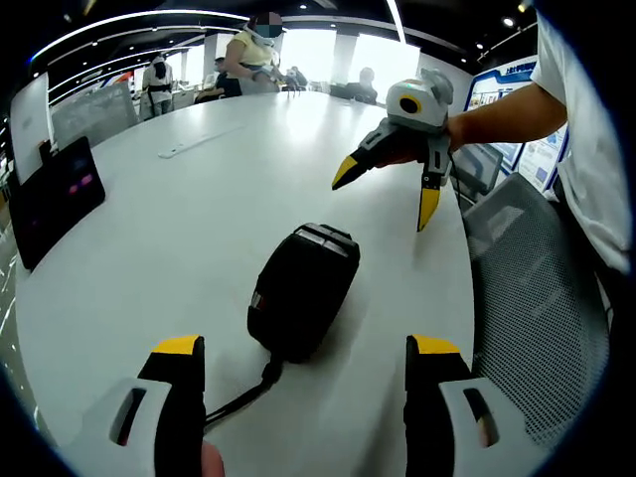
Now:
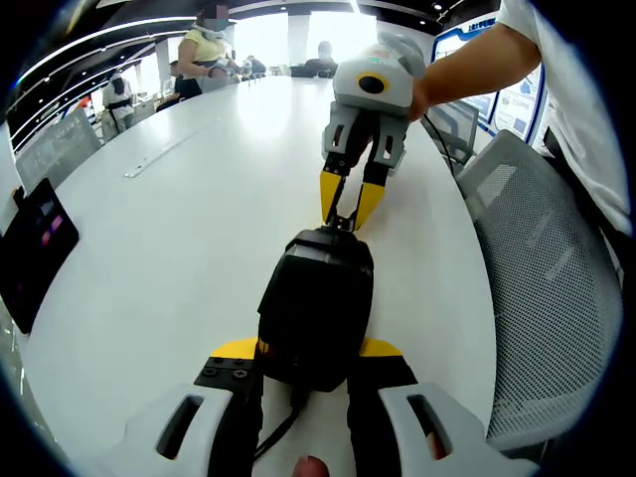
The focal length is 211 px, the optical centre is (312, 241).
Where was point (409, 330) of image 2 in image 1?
[387, 336]
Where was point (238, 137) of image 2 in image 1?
[270, 144]
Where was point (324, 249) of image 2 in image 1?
[323, 237]
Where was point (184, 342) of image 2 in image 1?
[186, 303]
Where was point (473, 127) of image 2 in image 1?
[495, 171]
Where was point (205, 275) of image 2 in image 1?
[219, 253]
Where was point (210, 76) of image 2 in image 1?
[253, 79]
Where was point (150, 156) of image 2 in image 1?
[185, 143]
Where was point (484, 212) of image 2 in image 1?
[484, 250]
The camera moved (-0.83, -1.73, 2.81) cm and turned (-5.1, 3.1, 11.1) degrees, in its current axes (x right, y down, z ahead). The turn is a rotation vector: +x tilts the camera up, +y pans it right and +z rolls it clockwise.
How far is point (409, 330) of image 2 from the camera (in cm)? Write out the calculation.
Same point in image 1: (387, 336)
Lens distortion: too large to triangulate
Estimated depth ≈ 15.1 cm
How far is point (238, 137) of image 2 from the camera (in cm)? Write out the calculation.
Same point in image 1: (270, 144)
Lens distortion: too large to triangulate
Estimated depth ≈ 38.4 cm
